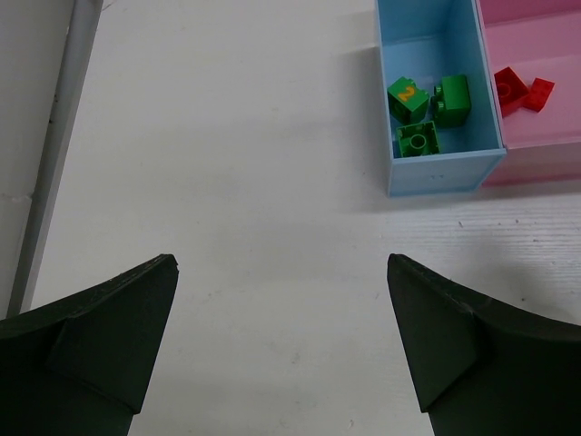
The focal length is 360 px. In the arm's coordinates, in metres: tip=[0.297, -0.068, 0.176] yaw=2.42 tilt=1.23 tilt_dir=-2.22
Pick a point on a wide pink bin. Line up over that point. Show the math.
Wide pink bin: at (533, 35)
Where the gripper would land: (325, 303)
Error right in the picture ≈ 0.201 m
Error up in the picture ≈ 0.234 m
Picture right, in the arm's axes = (cos(yaw), sin(yaw)) = (cos(2.42), sin(2.42)) = (-0.751, 0.661)
Picture up, in the arm's axes = (-sin(yaw), cos(yaw)) = (-0.661, -0.751)
Move = error right * picture right + error up * picture up = 0.201 * (-0.751, 0.661) + 0.234 * (-0.661, -0.751) = (-0.306, -0.043) m
Target = tip + move = (0.297, -0.068) + (-0.306, -0.043) = (-0.009, -0.111) m
Length of the move = sqrt((-0.306)^2 + (-0.043)^2) = 0.309 m
Lined up to begin with (within 0.02 m)? 0.309 >= 0.02, so no
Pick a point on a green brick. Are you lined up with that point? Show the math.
Green brick: at (408, 100)
Where the gripper would land: (325, 303)
Error right in the picture ≈ 0.081 m
Error up in the picture ≈ 0.161 m
Picture right, in the arm's axes = (cos(yaw), sin(yaw)) = (cos(2.42), sin(2.42)) = (-0.751, 0.661)
Picture up, in the arm's axes = (-sin(yaw), cos(yaw)) = (-0.661, -0.751)
Move = error right * picture right + error up * picture up = 0.081 * (-0.751, 0.661) + 0.161 * (-0.661, -0.751) = (-0.167, -0.067) m
Target = tip + move = (0.297, -0.068) + (-0.167, -0.067) = (0.130, -0.135) m
Length of the move = sqrt((-0.167)^2 + (-0.067)^2) = 0.180 m
Lined up (within 0.02 m)? 0.180 >= 0.02, so no
